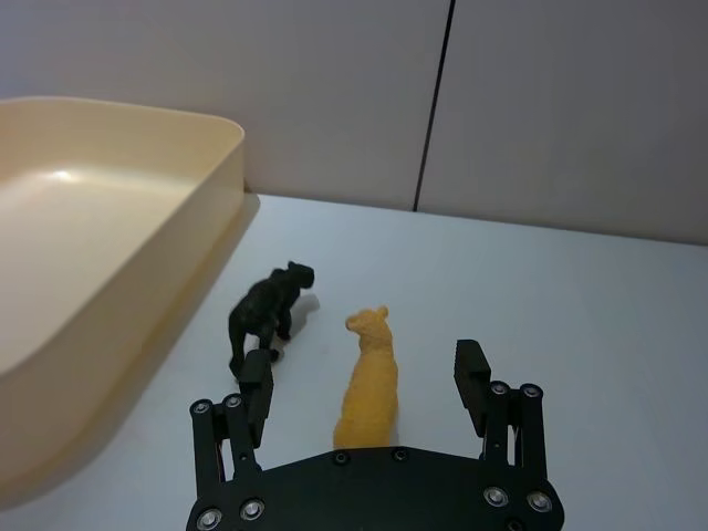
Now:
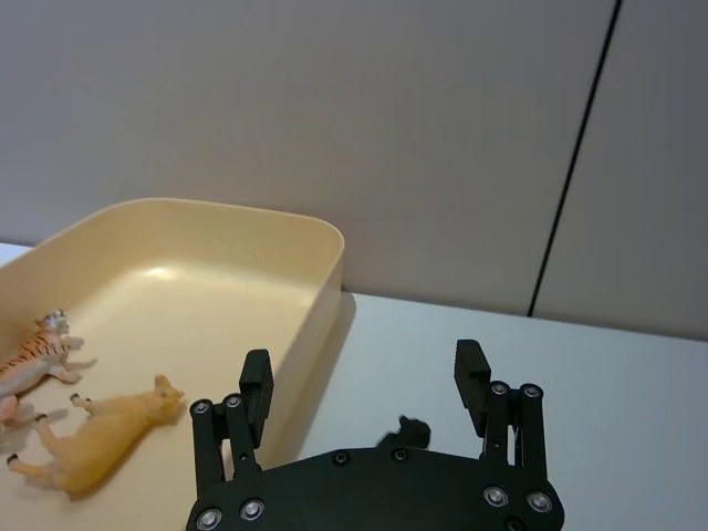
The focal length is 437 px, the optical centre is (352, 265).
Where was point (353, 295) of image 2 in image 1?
[258, 196]
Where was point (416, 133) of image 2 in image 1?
[306, 30]
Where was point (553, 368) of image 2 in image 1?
[428, 244]
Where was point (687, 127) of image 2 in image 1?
[524, 29]
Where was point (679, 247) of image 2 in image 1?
[526, 140]
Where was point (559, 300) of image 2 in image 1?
[438, 192]
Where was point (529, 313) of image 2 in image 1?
[414, 207]
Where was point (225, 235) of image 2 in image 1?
[128, 135]
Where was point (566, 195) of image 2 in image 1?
[437, 92]
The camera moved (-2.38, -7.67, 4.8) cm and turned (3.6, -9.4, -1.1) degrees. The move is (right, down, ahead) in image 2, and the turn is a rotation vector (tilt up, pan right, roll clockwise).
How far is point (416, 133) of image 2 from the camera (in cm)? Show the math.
Same point in image 1: (306, 30)
Lens distortion: small
Corrected for the turn = (306, 30) rotated by (-3.6, 9.4, 1.1) degrees = (382, 65)
Parallax in y = 65 - 133 = -68 px
Pixels from centre = 65 - 265 = -200 px
Depth = (focal length * move down - pixels from centre * move ahead) / parallax = (437 * (-7.67) - (-200) * 4.8) / (-68) = (-3351.79 - (-960)) / (-68) = -2391.79 / (-68) = 35.2 cm
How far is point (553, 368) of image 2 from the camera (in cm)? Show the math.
Same point in image 1: (428, 244)
Lens distortion: small
Corrected for the turn = (428, 244) rotated by (-3.6, 9.4, 1.1) degrees = (505, 273)
Parallax in y = 273 - 368 = -95 px
Pixels from centre = 273 - 265 = 8 px
Depth = (focal length * move down - pixels from centre * move ahead) / parallax = (437 * (-7.67) - 8 * 4.8) / (-95) = (-3351.79 - 38.4) / (-95) = -3390.19 / (-95) = 35.7 cm
